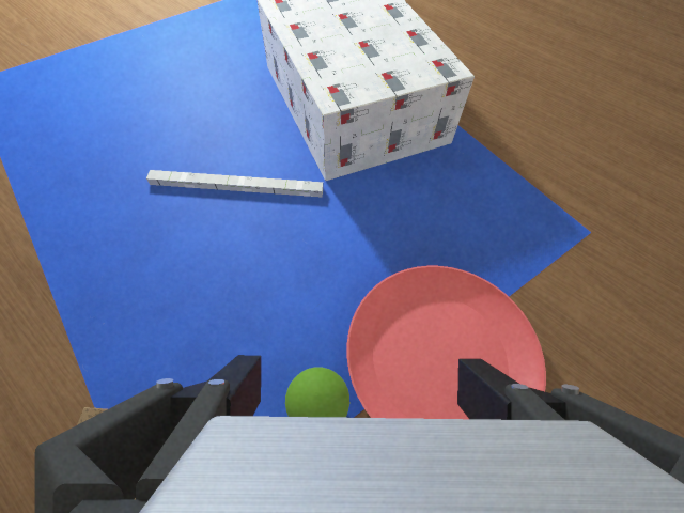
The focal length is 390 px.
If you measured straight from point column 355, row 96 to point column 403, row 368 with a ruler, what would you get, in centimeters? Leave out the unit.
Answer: 22.4
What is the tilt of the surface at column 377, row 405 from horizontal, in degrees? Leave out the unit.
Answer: 33
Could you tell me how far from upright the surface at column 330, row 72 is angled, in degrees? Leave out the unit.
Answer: 90
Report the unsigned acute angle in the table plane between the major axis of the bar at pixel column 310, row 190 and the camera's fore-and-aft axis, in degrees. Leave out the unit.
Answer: 87
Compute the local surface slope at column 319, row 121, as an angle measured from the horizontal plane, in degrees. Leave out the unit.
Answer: 90
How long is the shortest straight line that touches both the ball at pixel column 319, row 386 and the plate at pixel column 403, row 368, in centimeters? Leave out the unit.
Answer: 0.5
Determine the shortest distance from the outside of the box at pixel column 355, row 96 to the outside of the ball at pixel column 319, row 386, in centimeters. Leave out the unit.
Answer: 18.8
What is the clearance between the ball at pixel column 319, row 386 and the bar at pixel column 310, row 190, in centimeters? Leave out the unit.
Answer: 16.9
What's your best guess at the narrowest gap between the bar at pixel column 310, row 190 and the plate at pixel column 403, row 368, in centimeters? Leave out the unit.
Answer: 11.0
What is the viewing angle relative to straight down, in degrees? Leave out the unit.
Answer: 30
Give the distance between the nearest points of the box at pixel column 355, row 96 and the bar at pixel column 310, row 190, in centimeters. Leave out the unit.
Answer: 0.9
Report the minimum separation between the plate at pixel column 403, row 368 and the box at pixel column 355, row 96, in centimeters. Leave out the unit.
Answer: 12.5
